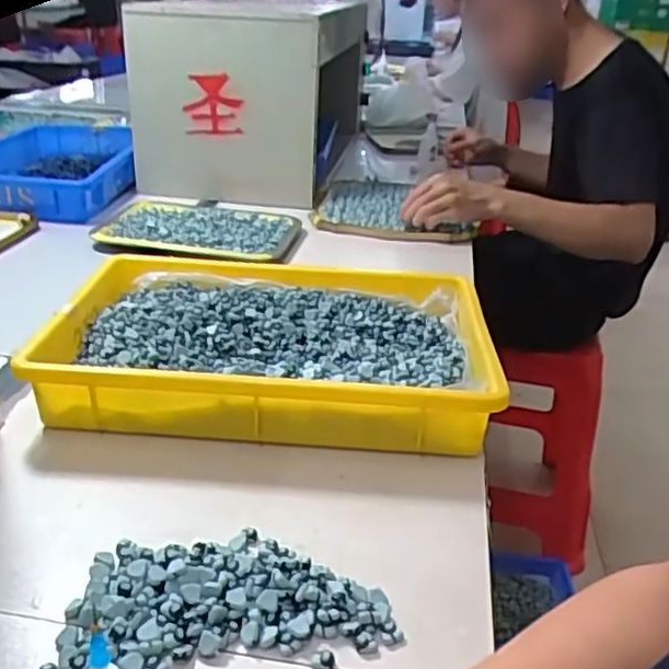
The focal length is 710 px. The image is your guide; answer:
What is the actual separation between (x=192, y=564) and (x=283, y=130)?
0.862 metres

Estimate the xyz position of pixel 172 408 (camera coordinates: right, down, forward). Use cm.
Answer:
(-12.3, 5.7, 53.8)

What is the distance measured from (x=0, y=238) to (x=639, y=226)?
93.6 cm

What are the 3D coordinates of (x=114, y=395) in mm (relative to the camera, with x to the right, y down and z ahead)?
(-165, 46, 533)

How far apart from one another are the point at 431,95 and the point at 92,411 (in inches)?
62.46

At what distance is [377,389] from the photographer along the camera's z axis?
20.35 inches

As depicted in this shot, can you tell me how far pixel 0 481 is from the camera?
50.2cm

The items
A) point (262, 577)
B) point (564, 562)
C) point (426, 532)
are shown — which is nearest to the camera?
point (262, 577)

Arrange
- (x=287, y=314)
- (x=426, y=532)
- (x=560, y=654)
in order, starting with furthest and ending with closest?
(x=287, y=314), (x=426, y=532), (x=560, y=654)

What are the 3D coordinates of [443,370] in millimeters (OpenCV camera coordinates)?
(93, 31, 601)

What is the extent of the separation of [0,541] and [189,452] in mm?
146

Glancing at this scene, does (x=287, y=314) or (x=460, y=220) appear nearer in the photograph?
(x=287, y=314)

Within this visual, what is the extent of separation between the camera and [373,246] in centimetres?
105.8

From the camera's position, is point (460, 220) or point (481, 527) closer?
point (481, 527)

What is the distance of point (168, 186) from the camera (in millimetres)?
1241

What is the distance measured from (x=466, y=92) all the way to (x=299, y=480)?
2.229m

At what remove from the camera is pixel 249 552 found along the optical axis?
1.462 ft

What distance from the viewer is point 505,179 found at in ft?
5.228

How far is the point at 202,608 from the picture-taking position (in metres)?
0.389

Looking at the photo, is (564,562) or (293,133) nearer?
(293,133)

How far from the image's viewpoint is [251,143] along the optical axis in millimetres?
1146

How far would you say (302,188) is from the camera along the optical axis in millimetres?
1232

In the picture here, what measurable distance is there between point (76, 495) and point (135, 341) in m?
0.168
